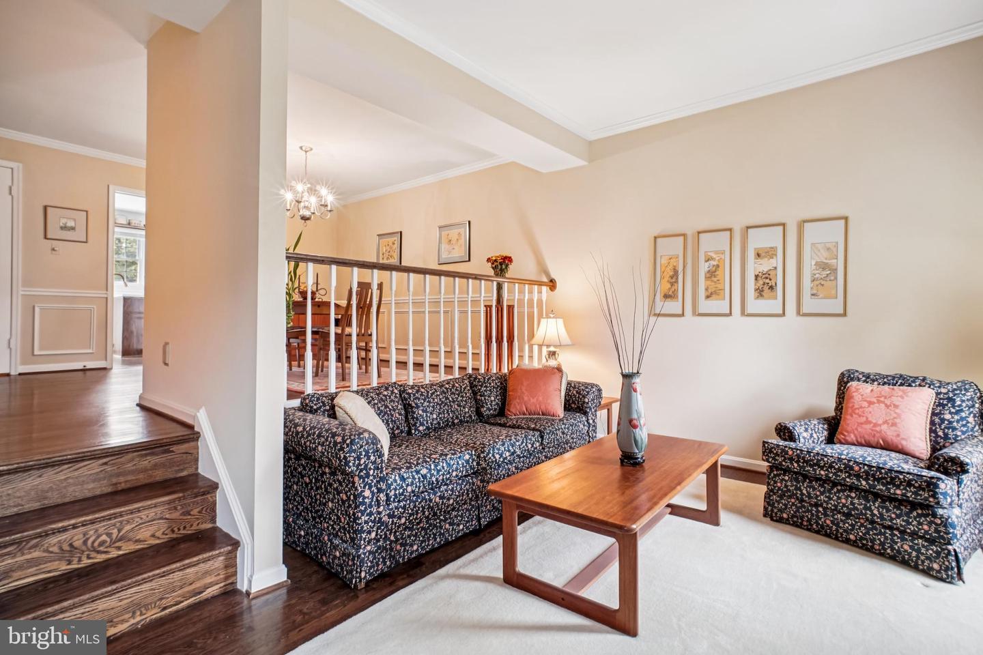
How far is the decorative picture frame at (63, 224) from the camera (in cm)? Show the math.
Edges: (44, 224), (87, 224)
Physical span ≈ 46.3 cm
Apparent span = 87 - 44 = 43 px
Focal length ≈ 440 px
Distance from the camera = focal length * physical span / apparent span = 440 * 46.3 / 43 = 473.8 cm
